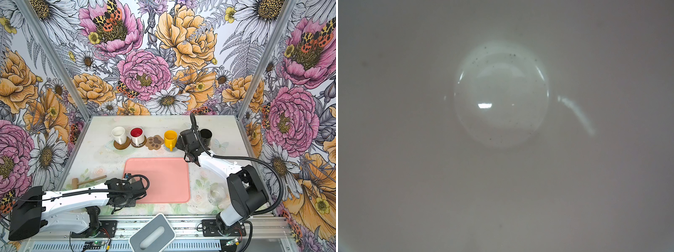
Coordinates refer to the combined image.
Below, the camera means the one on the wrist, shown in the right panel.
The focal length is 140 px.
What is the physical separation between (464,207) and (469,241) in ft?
0.054

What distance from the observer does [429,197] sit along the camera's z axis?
0.074 m

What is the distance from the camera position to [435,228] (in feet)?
0.222

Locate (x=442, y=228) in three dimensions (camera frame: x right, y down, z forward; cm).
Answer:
(-3.1, 4.6, 6.9)

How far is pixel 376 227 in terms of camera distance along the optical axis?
0.050 metres

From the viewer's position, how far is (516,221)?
0.238ft

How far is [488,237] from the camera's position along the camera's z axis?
7.0 cm

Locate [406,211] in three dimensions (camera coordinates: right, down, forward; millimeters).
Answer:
(-47, 37, 65)

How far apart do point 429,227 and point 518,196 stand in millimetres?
49

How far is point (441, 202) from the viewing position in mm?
75

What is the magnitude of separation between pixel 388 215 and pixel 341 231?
25 millimetres

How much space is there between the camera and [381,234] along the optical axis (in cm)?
4.8

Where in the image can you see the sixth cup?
(502, 96)

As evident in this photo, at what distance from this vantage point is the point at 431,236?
64 millimetres

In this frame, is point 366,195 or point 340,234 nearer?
point 340,234
